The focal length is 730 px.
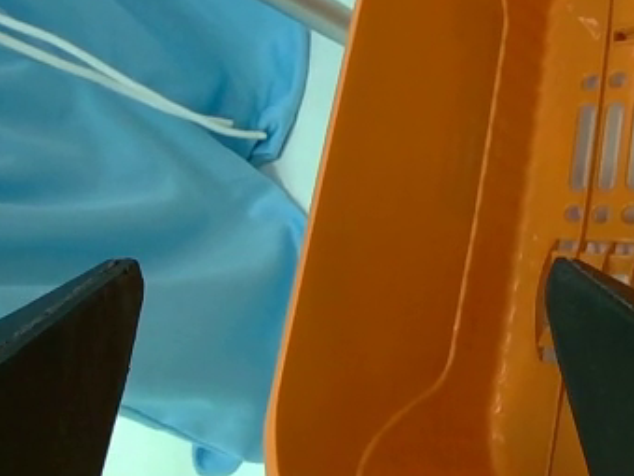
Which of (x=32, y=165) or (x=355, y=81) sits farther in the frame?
(x=32, y=165)

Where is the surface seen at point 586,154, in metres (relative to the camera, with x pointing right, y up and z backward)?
(0.148, 0.046, -0.393)

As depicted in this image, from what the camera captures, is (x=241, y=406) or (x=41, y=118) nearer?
(x=41, y=118)

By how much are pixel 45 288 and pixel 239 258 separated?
0.140 meters

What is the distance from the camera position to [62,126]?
0.464 meters

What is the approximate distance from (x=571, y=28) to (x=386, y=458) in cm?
26.3

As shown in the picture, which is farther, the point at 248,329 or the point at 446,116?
the point at 248,329

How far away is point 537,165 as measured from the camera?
1.344 ft

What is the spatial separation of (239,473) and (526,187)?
0.982 ft

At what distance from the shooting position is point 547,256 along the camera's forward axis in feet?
1.278

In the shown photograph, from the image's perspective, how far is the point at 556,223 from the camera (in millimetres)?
395

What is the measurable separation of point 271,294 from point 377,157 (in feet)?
0.690

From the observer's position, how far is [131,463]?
2.115ft

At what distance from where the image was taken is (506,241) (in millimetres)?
401

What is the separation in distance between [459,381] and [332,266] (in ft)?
0.348

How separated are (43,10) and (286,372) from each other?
32.9 cm

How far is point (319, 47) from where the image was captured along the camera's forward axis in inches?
23.77

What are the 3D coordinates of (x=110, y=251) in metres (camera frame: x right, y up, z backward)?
(-0.127, -0.007, -0.460)

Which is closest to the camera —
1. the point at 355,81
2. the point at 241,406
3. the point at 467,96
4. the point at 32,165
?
the point at 355,81

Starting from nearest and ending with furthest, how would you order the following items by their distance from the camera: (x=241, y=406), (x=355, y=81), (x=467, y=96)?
(x=355, y=81), (x=467, y=96), (x=241, y=406)

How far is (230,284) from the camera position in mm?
505

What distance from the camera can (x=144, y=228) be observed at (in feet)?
1.578

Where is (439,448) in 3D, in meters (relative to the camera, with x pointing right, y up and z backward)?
(0.059, -0.100, -0.355)
